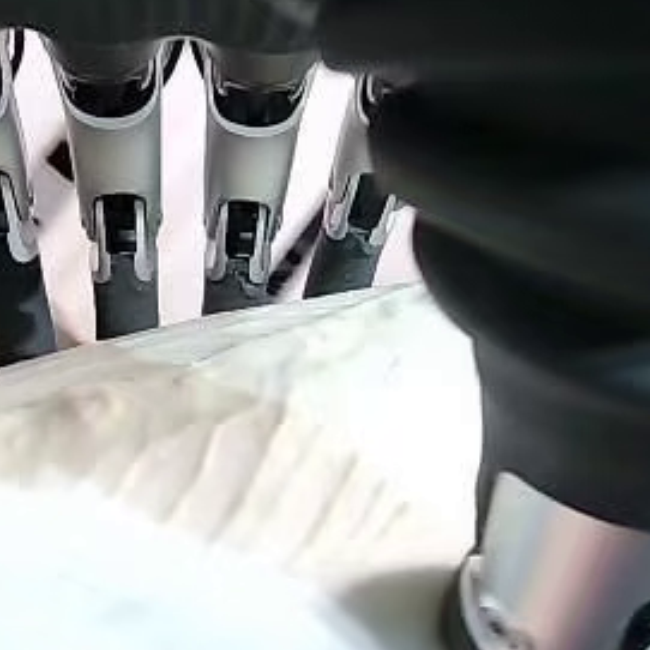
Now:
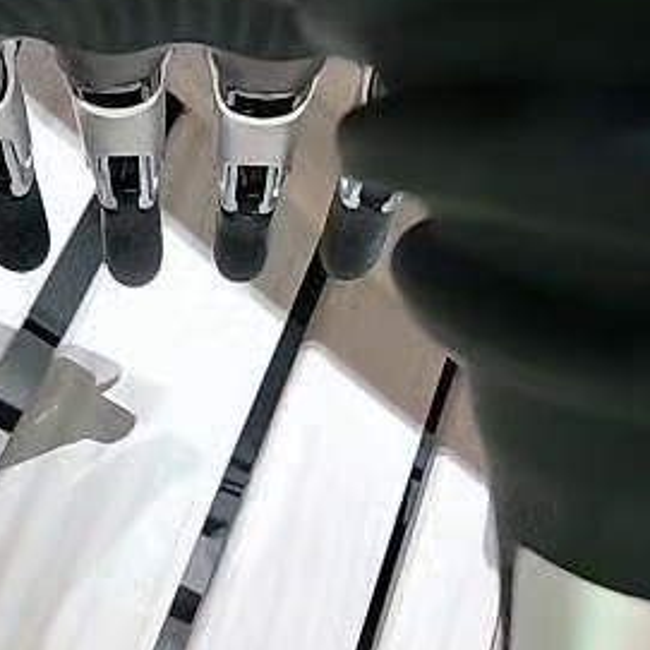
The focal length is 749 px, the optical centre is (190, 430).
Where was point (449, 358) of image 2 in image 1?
hidden
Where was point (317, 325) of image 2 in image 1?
hidden
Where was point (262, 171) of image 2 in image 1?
on the gripper
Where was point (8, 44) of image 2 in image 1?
on the gripper
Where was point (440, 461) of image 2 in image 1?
hidden
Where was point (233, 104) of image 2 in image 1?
on the gripper
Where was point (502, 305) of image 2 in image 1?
on the gripper
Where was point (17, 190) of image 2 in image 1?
on the gripper
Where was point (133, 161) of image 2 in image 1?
on the gripper
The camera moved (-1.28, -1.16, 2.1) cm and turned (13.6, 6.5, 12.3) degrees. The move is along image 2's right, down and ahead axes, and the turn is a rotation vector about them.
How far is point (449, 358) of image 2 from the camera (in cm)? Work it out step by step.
Match in image 1: hidden, so can't triangulate
Depth ~ 30.9 cm
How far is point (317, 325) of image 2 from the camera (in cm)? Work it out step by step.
Match in image 1: hidden, so can't triangulate
Depth ~ 27.1 cm
